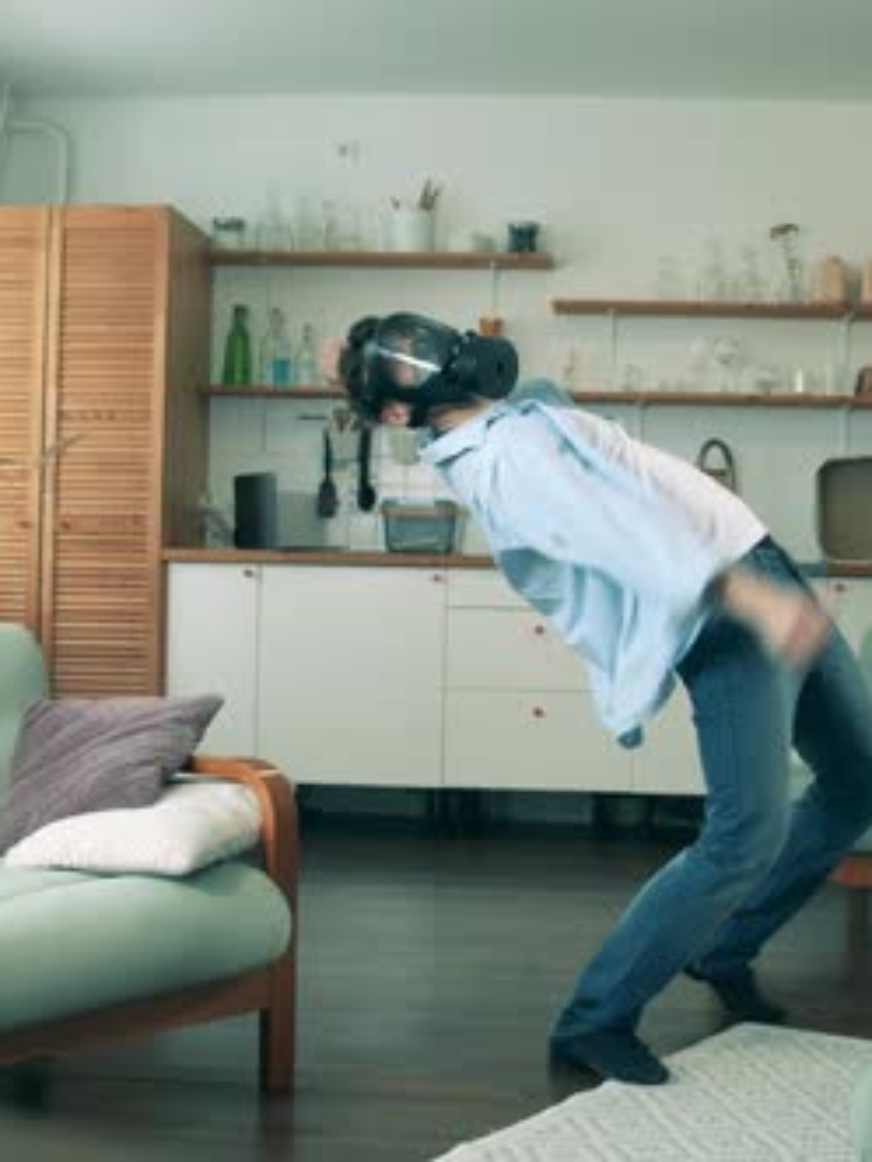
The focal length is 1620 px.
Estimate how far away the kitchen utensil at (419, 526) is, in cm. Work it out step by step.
Endpoints: (381, 526), (460, 527)
Physical size ≈ 28.8 cm
Apparent size = √((460 - 381)² + (527 - 526)²) = 79 px
Distance from the camera = focal length · physical size / apparent size = 1620 · 28.8 / 79 = 590.6 cm
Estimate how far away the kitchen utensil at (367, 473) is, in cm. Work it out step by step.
Endpoints: (366, 423), (365, 512)
Physical size ≈ 34.4 cm
Apparent size = √((366 - 365)² + (512 - 423)²) = 89 px
Distance from the camera = focal length · physical size / apparent size = 1620 · 34.4 / 89 = 626.2 cm
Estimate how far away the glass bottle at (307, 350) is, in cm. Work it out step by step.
Endpoints: (303, 323), (308, 386)
Physical size ≈ 24.5 cm
Apparent size = √((308 - 303)² + (386 - 323)²) = 63 px
Distance from the camera = focal length · physical size / apparent size = 1620 · 24.5 / 63 = 630.0 cm
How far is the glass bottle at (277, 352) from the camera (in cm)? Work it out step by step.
Endpoints: (275, 306), (279, 388)
Physical size ≈ 31.6 cm
Apparent size = √((279 - 275)² + (388 - 306)²) = 82 px
Distance from the camera = focal length · physical size / apparent size = 1620 · 31.6 / 82 = 624.3 cm
